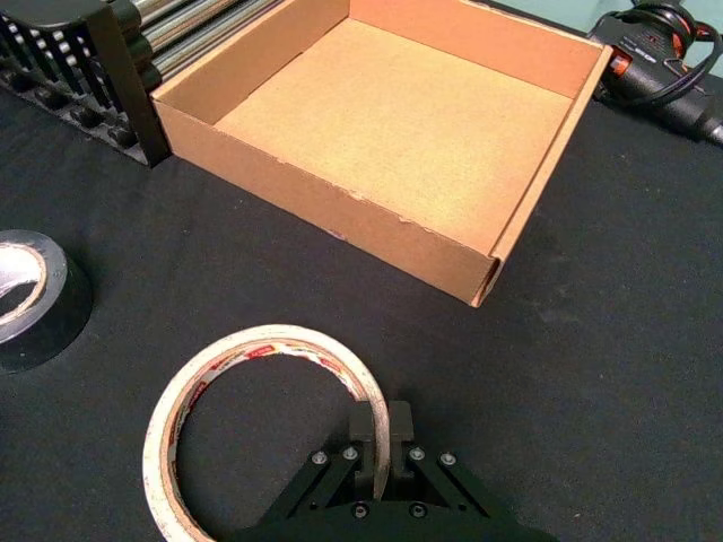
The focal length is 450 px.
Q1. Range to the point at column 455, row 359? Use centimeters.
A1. 19.9 cm.

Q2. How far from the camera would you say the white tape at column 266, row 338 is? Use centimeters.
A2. 19.0 cm.

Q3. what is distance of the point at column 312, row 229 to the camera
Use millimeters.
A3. 236 mm.

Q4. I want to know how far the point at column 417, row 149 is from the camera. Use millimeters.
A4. 273 mm.

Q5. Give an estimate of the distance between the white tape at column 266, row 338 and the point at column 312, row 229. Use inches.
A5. 2.8 in.

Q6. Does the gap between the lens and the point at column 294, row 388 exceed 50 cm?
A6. No.

